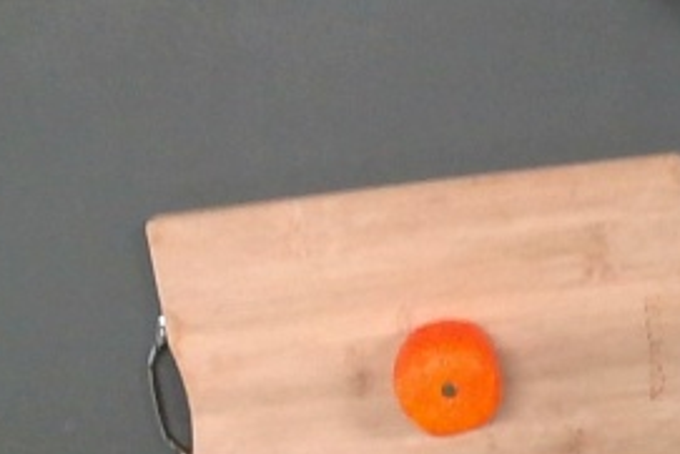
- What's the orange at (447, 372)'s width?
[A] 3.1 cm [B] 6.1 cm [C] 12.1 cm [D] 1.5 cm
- [B] 6.1 cm
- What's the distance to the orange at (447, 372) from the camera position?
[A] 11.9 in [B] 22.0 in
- [B] 22.0 in
